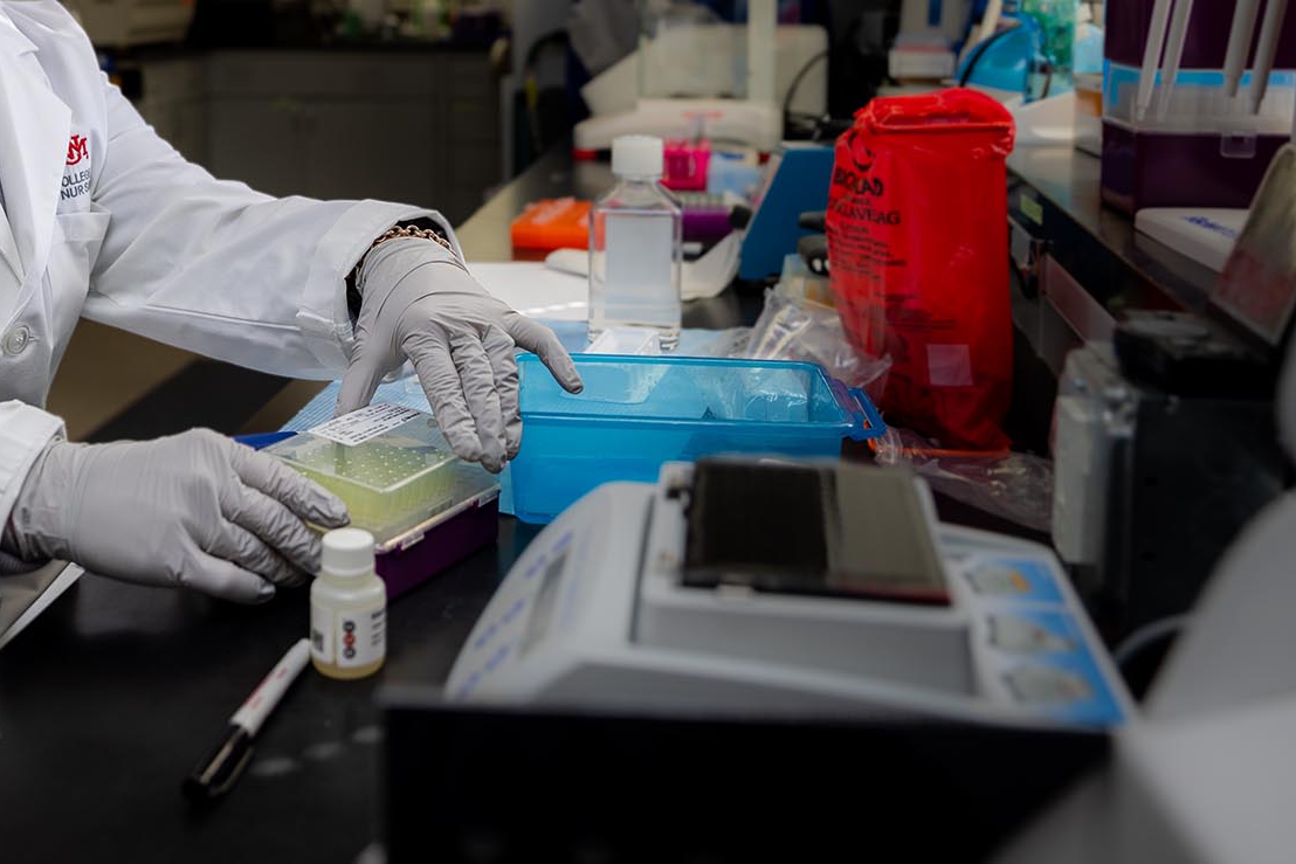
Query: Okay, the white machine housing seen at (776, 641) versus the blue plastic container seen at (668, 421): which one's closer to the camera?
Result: The white machine housing
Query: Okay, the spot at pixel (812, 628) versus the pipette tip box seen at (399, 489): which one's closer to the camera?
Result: The spot at pixel (812, 628)
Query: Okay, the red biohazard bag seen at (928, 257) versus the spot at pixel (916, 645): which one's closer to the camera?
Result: The spot at pixel (916, 645)
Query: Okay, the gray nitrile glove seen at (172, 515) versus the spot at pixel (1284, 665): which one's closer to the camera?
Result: The spot at pixel (1284, 665)
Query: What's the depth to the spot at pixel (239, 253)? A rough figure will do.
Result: Approximately 161 centimeters
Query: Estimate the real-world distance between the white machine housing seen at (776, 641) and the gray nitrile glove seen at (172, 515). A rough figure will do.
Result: Approximately 42 centimeters
